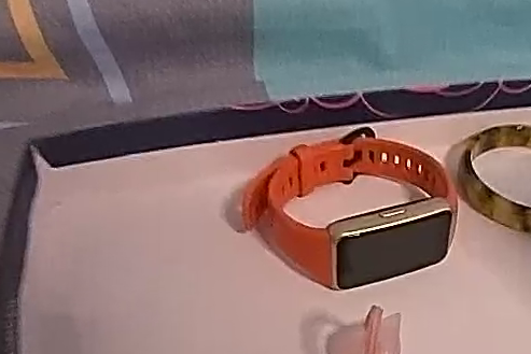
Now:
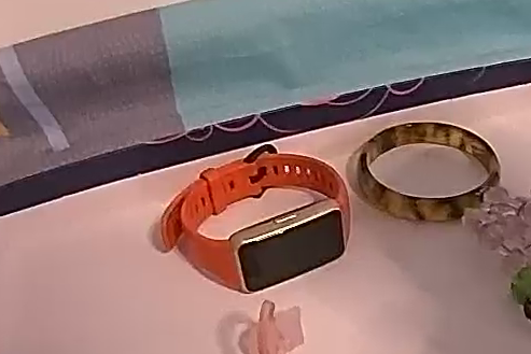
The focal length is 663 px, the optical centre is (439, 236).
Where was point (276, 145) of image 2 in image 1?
[375, 129]
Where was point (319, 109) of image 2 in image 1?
[425, 96]
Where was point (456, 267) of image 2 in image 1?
out of view
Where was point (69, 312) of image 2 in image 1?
[126, 287]
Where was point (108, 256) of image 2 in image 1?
[178, 228]
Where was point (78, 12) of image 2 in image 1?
out of view
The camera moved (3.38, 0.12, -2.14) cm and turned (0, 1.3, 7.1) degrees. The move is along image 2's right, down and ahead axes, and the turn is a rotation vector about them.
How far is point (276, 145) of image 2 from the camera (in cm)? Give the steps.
Match in image 1: (375, 129)
Lens distortion: small
Without the rotation = (375, 129) rotated by (0, -1.3, -7.1) degrees = (347, 138)
Parallax in x = 347 - 276 = 71 px
Pixels from centre = 347 - 439 = -92 px
Depth = (focal length * move right - pixels from centre * move ahead) / parallax = (663 * 3.38 - (-92) * (-2.14)) / 71 = (2240.94 - 196.88) / 71 = 2044.06 / 71 = 28.8 cm
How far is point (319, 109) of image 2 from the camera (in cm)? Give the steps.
Match in image 1: (425, 96)
Lens distortion: small
Without the rotation = (425, 96) rotated by (0, -1.3, -7.1) degrees = (393, 100)
Parallax in x = 393 - 319 = 74 px
Pixels from centre = 393 - 439 = -46 px
Depth = (focal length * move right - pixels from centre * move ahead) / parallax = (663 * 3.38 - (-46) * (-2.14)) / 74 = (2240.94 - 98.44) / 74 = 2142.5 / 74 = 29.0 cm
